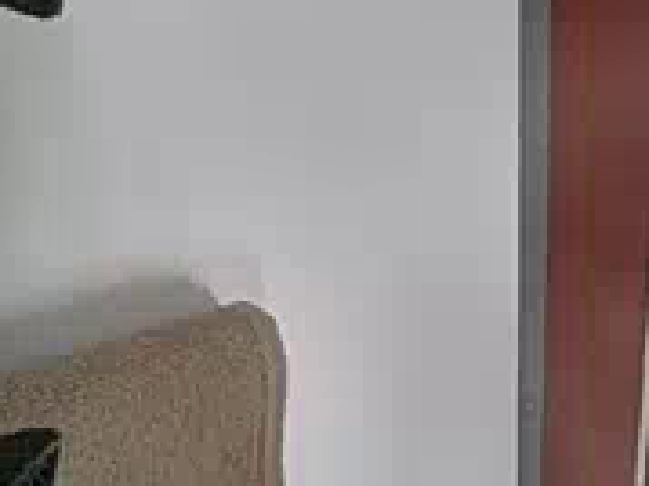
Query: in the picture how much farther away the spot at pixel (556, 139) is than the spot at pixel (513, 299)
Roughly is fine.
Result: 1691 mm
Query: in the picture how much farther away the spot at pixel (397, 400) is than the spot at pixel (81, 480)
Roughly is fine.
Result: 141 mm
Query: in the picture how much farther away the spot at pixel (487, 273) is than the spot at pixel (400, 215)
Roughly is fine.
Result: 69 mm
